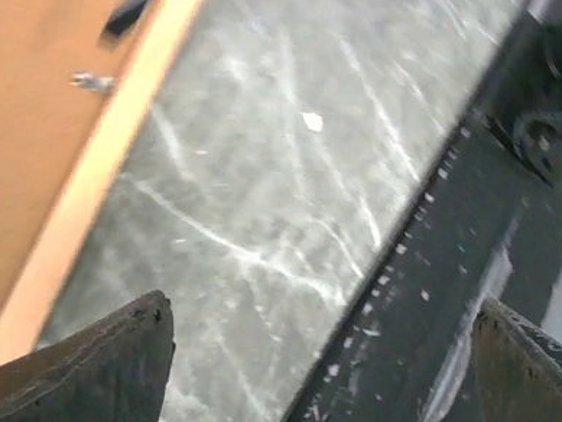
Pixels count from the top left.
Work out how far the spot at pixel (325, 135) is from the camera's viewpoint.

345 mm.

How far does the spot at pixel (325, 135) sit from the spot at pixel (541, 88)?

184 mm.

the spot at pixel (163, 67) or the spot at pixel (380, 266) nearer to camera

The spot at pixel (163, 67).

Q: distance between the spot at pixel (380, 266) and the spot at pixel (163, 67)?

152 mm.

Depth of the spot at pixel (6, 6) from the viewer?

276 mm.

